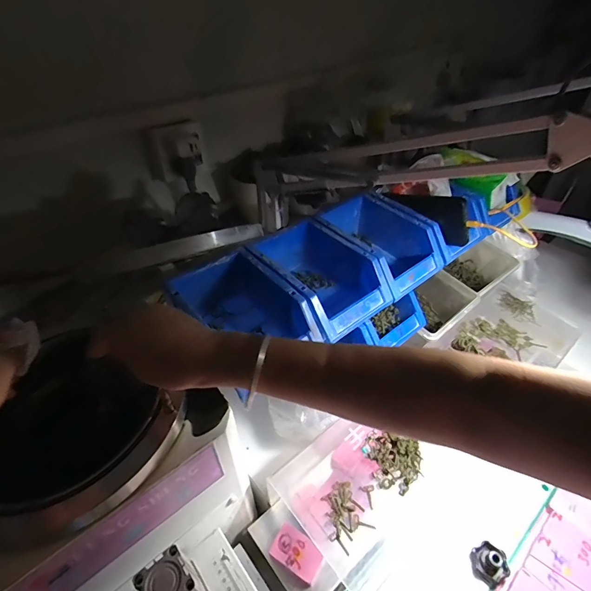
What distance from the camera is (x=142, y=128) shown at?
591mm

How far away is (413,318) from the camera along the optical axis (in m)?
0.638

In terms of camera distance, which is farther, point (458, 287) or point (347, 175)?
point (458, 287)

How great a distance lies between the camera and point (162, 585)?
33.3 centimetres

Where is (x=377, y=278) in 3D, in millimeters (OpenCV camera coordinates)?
(112, -23, 496)

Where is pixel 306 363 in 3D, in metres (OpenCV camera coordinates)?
(0.009, 0.053, 0.287)

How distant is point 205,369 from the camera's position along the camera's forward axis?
0.982 ft

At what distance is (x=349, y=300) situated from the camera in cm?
52.3

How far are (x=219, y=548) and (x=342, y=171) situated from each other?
0.459 m

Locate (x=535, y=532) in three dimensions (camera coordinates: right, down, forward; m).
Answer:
(0.324, 0.321, 0.490)

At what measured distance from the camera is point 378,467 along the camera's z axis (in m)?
0.487

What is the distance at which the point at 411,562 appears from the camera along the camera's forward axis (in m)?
0.501

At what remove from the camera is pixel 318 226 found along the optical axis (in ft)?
1.807

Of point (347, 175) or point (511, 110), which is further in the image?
point (511, 110)

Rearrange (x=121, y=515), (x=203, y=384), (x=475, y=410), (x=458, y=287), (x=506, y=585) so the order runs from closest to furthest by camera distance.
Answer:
(x=475, y=410) < (x=203, y=384) < (x=121, y=515) < (x=506, y=585) < (x=458, y=287)

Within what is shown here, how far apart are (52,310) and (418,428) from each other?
20.92 inches

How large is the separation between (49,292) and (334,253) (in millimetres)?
433

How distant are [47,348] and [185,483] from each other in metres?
0.199

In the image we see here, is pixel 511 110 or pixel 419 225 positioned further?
pixel 419 225

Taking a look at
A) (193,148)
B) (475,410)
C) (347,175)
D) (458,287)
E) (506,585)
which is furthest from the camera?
(458,287)

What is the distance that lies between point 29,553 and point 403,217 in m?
0.593

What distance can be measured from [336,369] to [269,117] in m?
0.666

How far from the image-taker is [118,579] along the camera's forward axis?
397mm
